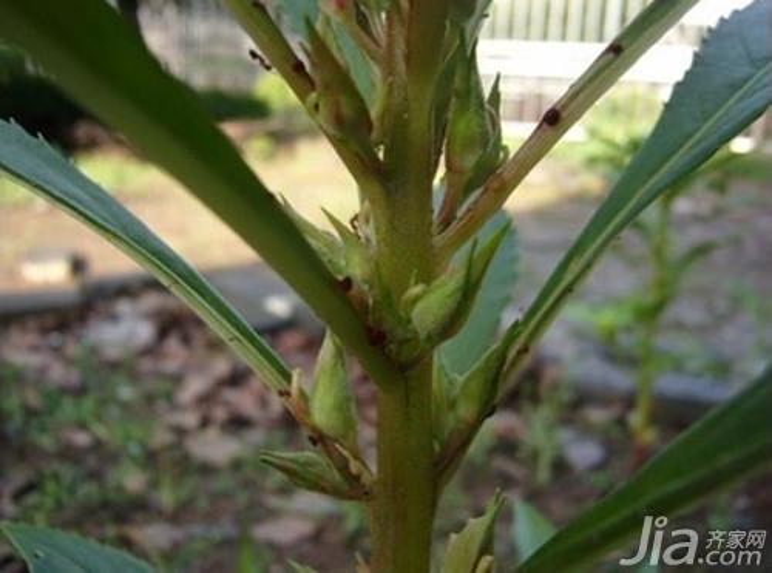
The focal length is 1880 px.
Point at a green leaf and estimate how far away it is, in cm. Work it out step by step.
Pixel: (485, 303)
Opposite edges: (459, 376), (508, 216)
Span in pixels = sqrt((508 - 459)^2 + (376 - 216)^2) = 167 px
Actual span: about 2.6 cm
Distance = focal length * actual span / span in pixels = 1880 * 2.6 / 167 = 29.3 cm
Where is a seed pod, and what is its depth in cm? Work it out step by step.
Pixel: (467, 118)
Opposite edges: (462, 187), (463, 40)
Span in pixels = sqrt((463 - 462)^2 + (187 - 40)^2) = 147 px
Actual span: about 1.9 cm
Distance = focal length * actual span / span in pixels = 1880 * 1.9 / 147 = 24.3 cm
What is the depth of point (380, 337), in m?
0.237
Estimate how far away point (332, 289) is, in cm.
22.9
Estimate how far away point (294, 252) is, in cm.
22.2
